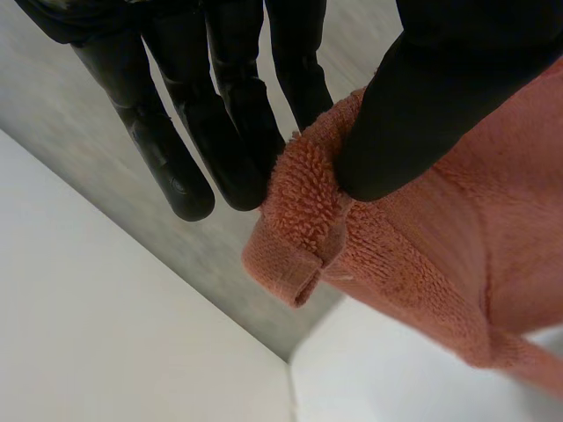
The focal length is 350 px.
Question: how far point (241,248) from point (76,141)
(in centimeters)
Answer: 41 cm

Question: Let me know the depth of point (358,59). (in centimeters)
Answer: 72 cm

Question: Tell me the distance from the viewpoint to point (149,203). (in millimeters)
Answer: 732 mm

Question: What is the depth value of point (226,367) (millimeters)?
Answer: 593 mm

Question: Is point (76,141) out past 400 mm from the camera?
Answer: yes

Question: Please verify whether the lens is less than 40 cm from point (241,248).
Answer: no

